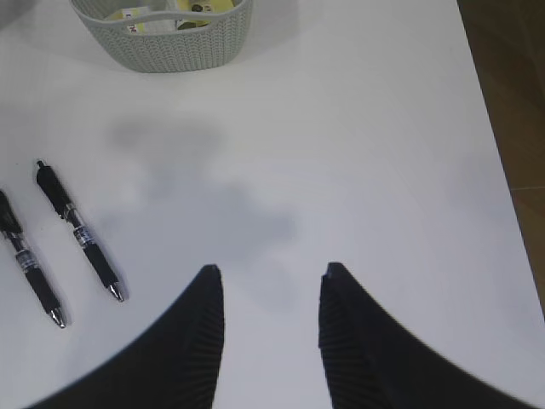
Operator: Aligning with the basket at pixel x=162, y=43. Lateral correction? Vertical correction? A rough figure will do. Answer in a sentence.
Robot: I'd say 85 millimetres left and 38 millimetres up.
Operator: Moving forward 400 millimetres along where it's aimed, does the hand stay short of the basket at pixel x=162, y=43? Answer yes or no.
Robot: no
